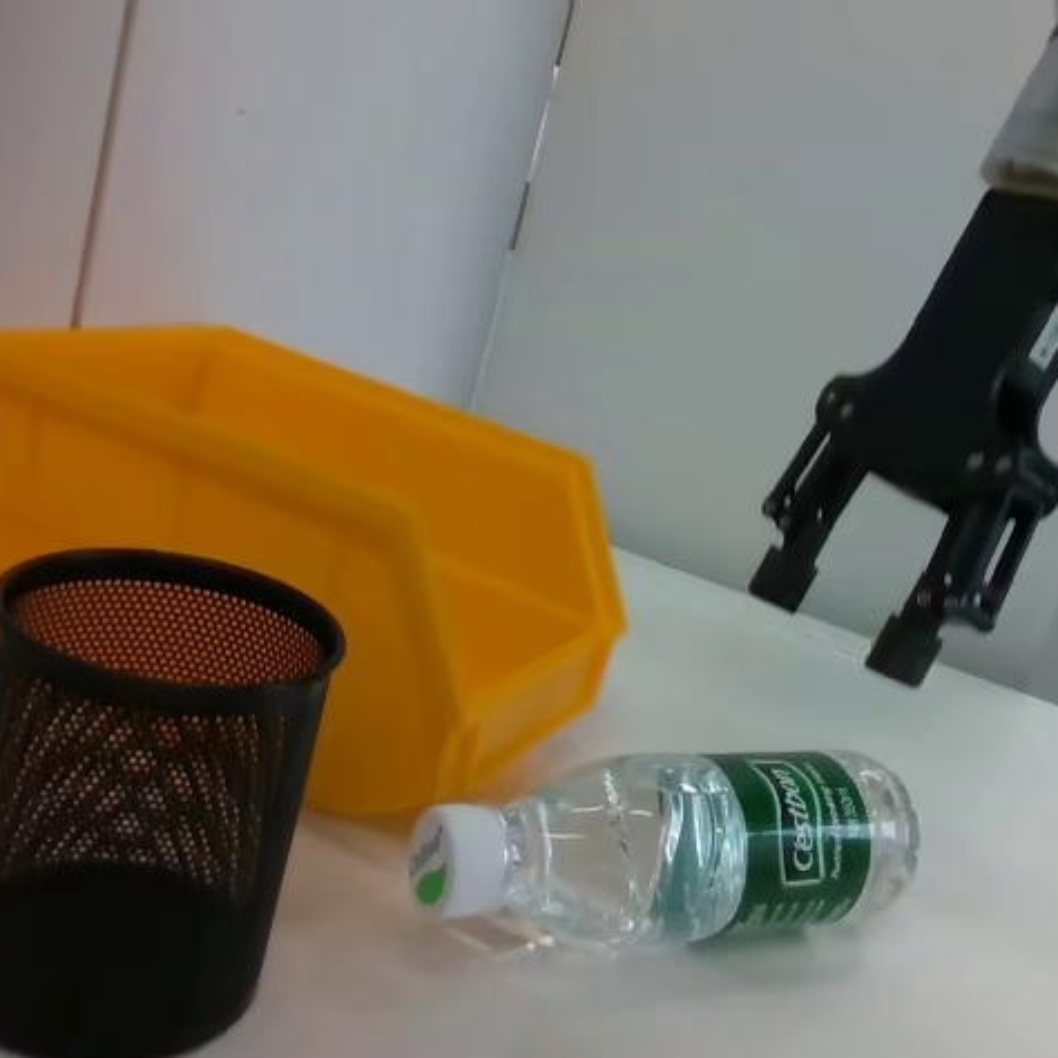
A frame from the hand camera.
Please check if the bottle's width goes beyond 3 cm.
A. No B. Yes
B
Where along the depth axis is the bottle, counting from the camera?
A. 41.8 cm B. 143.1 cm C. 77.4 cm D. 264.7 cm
A
